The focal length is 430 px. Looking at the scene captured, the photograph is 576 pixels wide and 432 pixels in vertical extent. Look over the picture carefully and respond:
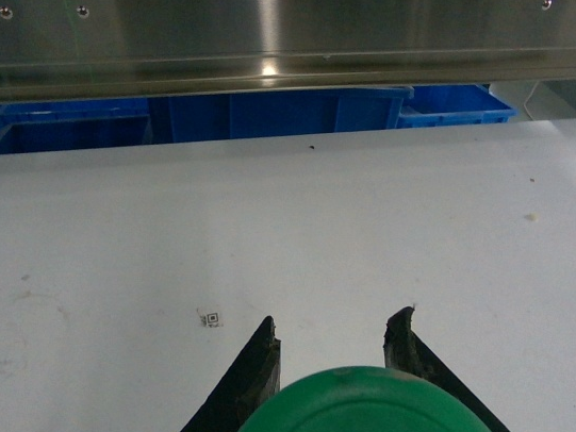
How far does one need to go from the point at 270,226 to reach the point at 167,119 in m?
0.41

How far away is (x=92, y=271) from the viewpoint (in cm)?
34.5

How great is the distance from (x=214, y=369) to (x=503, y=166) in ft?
1.22

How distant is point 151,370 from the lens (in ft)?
0.94

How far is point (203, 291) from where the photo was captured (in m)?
0.34

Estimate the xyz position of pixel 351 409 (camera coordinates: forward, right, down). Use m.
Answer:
(0.066, 0.010, 0.030)

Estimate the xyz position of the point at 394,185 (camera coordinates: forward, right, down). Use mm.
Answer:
(436, 107, -31)

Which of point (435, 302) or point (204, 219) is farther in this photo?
point (204, 219)

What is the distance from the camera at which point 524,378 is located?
0.966 ft

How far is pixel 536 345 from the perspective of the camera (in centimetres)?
31.4

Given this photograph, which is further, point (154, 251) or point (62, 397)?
point (154, 251)

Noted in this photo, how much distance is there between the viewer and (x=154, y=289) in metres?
0.33

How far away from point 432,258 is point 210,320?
0.20m

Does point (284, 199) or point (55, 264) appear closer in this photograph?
point (55, 264)

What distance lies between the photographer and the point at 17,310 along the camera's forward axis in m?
0.32

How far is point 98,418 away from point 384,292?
0.22 meters

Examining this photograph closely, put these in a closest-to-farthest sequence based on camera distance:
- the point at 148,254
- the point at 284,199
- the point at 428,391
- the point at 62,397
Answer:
the point at 428,391
the point at 62,397
the point at 148,254
the point at 284,199

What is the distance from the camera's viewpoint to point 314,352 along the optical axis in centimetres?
30.1

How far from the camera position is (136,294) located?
33.1 centimetres

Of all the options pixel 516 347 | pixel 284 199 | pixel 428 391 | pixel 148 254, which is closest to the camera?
pixel 428 391

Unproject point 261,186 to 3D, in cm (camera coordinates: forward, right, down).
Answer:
(42.6, -2.7, -2.9)

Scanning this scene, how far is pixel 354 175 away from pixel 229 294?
18.9 cm

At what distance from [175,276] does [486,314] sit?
0.25 metres
